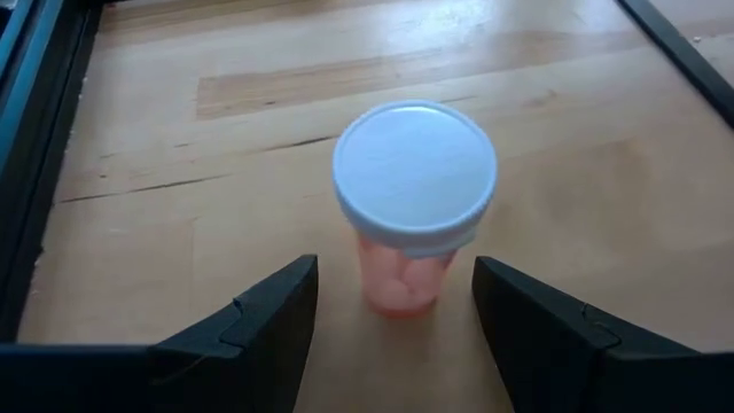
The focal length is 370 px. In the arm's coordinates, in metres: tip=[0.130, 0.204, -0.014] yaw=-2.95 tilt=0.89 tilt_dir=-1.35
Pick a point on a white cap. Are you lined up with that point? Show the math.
White cap: pixel (413, 171)
Going straight down, the gripper lands at: (403, 274)
Error right in the image ~ -0.001 m
Error up in the image ~ -0.005 m, after correcting for the viewing angle (in raw pixels, the point is above the landing spot)
Image right, in the arm's axes = (cos(yaw), sin(yaw)) = (cos(-2.95), sin(-2.95)) = (-0.982, -0.190)
Image up, in the arm's axes = (-sin(yaw), cos(yaw)) = (0.190, -0.982)
Move = error right * image right + error up * image up = -0.001 * (-0.982, -0.190) + (-0.005) * (0.190, -0.982) = (0.000, 0.005) m
Target = tip + move = (0.130, 0.204) + (0.000, 0.005) = (0.130, 0.209) m
Distance to move = sqrt(0.000**2 + 0.005**2) = 0.005 m
Lined up (within 0.02 m)? 0.005 < 0.02, so yes
